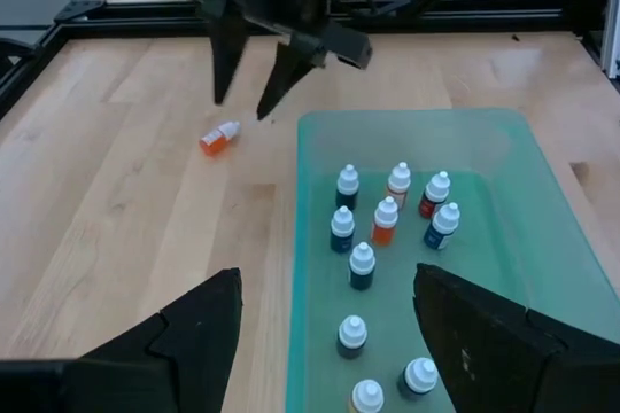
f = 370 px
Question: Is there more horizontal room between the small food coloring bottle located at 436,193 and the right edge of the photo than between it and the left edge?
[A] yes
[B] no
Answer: B

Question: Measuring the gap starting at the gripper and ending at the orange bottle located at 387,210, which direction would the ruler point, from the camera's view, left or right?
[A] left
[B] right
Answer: B

